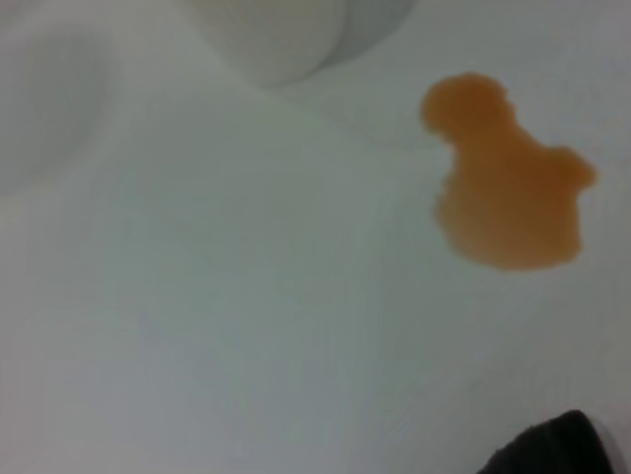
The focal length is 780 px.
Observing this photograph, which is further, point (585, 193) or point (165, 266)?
point (165, 266)

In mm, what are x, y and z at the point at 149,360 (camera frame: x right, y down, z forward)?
(-56, 42, 262)

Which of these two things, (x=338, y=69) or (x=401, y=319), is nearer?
(x=401, y=319)

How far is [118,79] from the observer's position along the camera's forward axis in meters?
0.324

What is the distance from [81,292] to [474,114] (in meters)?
0.152

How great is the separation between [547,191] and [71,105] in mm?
195

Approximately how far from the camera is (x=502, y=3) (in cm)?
28.0

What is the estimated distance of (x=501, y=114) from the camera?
26.1cm

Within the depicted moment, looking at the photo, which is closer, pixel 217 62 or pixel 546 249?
pixel 546 249

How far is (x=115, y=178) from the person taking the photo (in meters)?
0.302

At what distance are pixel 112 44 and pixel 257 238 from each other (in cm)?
12.2

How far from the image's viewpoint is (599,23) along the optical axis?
10.42 inches

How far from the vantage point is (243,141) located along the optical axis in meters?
0.290

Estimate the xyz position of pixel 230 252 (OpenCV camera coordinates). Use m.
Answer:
(-0.030, 0.005, 0.271)

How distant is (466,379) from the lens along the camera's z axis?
226mm

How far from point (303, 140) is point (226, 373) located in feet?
0.290

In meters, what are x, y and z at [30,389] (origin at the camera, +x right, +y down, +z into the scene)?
(-0.099, 0.053, 0.272)

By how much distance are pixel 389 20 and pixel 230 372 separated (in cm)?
14.2

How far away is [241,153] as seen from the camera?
0.288 m

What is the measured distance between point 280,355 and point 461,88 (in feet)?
0.361

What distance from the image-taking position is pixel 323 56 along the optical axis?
29.2cm
